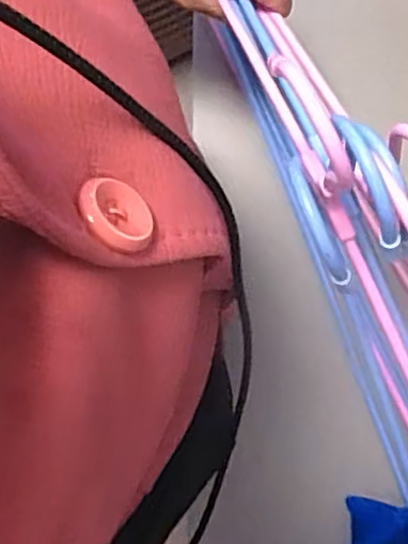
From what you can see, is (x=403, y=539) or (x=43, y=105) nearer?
(x=43, y=105)

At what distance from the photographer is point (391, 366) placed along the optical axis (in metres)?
0.604

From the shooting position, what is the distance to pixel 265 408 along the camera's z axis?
2.174 feet

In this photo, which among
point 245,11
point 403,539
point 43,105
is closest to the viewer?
point 43,105

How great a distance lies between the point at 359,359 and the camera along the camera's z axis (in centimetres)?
62.0

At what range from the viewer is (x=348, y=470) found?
627 mm

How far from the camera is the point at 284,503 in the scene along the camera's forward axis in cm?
63.4

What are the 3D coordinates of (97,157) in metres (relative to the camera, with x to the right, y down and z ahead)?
(-0.038, -0.041, 0.240)

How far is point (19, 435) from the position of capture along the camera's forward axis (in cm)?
20.1

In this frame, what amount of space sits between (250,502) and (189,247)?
0.449 meters

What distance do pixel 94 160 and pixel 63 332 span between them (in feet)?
0.208

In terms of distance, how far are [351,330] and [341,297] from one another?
3.1 centimetres

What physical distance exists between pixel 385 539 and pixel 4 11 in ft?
1.774

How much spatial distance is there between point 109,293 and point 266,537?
1.529 ft

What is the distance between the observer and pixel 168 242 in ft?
0.806

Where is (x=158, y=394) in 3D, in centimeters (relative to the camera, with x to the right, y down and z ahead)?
(-1.7, 4.6, 26.8)

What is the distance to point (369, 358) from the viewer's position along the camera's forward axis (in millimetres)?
613

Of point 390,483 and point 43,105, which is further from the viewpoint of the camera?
point 390,483

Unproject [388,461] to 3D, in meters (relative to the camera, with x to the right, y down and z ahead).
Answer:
(0.163, 0.164, 0.616)

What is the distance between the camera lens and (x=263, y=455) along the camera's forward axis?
65.3cm

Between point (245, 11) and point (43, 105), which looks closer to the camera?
point (43, 105)

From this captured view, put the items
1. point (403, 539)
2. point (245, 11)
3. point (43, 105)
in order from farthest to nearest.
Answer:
point (403, 539), point (245, 11), point (43, 105)
